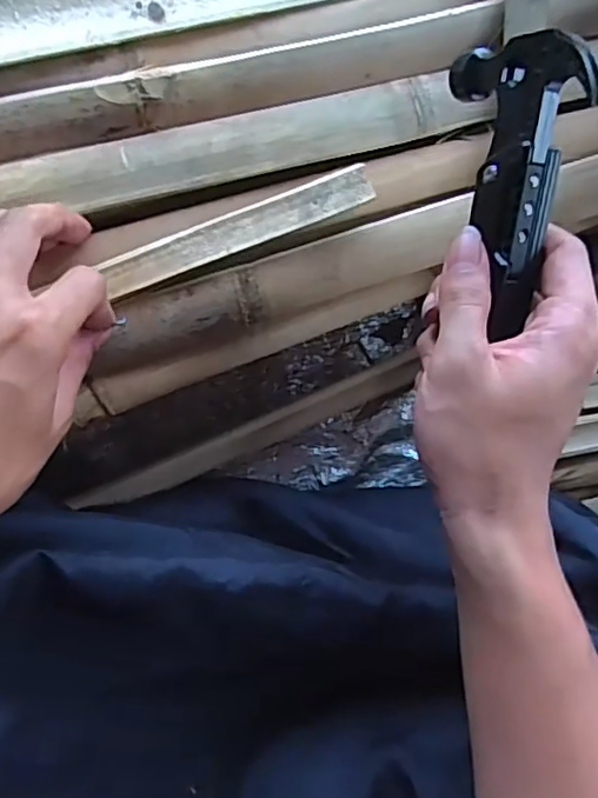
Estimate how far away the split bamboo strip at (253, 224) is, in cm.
33.8
